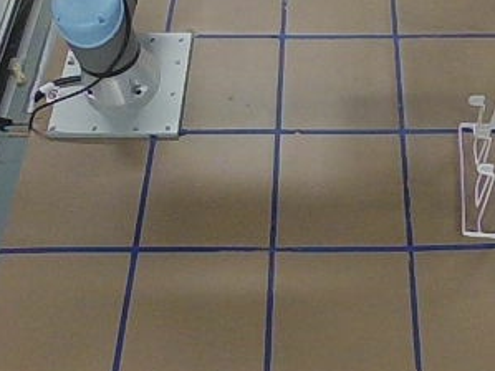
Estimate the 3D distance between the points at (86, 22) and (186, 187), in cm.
33.0
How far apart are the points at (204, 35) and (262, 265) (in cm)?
53.7
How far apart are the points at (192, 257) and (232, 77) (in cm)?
39.2
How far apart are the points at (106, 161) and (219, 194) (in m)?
0.229
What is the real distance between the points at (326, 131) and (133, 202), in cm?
38.1
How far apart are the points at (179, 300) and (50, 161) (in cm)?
38.4
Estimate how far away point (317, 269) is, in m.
1.044
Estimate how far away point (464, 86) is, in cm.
122.9
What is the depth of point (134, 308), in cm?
101.4
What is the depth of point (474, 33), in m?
1.298
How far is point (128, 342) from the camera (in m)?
0.984
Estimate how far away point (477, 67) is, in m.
1.255
